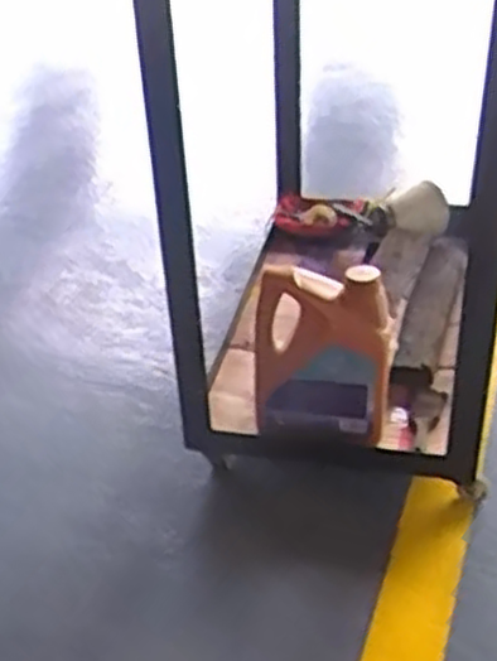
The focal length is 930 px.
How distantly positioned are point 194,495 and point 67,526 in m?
0.200

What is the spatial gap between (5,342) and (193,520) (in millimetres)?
686

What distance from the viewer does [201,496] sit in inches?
55.57

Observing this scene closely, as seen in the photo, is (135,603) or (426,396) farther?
(426,396)

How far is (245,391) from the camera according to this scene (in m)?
1.517

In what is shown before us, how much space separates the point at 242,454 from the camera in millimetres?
1415

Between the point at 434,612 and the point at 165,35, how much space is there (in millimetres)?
815

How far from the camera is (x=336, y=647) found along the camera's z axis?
1172 mm

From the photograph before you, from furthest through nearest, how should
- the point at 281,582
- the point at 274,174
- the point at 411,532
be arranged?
the point at 274,174 > the point at 411,532 > the point at 281,582

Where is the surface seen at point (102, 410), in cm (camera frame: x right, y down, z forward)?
(-25.5, 14.0, 161.6)

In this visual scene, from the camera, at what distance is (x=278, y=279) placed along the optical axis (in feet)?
4.327

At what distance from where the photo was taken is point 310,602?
123.0cm

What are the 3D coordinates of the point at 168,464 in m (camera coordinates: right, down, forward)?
(-0.129, 0.217, 1.491)

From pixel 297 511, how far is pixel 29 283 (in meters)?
0.921

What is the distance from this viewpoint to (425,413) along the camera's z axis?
1456 millimetres

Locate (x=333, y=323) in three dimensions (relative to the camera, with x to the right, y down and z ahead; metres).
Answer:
(0.121, -0.009, 1.347)

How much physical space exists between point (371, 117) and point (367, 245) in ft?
2.483

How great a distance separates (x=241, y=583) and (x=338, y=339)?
37.0 cm

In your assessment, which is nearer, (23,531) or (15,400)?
(23,531)

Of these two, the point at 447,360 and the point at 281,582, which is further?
the point at 447,360

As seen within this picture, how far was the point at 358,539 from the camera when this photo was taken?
52.13 inches

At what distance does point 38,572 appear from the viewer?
134.0 cm

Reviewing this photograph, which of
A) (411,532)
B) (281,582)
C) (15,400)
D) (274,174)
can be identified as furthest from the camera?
(274,174)
